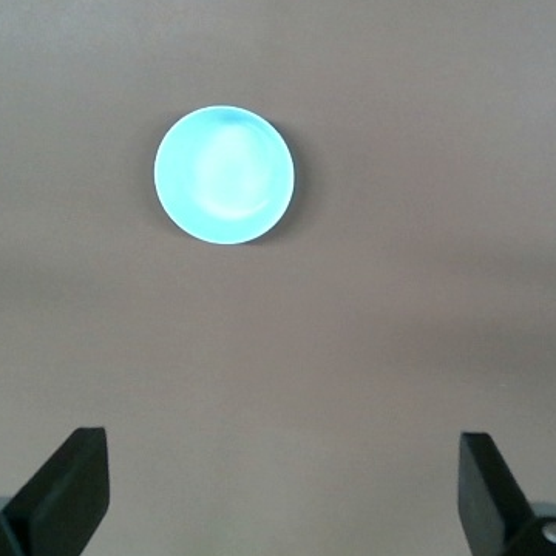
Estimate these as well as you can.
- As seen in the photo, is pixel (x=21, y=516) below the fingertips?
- yes
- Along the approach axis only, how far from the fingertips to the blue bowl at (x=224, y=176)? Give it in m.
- roughly 0.400m
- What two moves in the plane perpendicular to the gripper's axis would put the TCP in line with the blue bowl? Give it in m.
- 0.081m to the left / 0.061m up
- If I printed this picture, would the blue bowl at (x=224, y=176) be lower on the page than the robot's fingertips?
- no
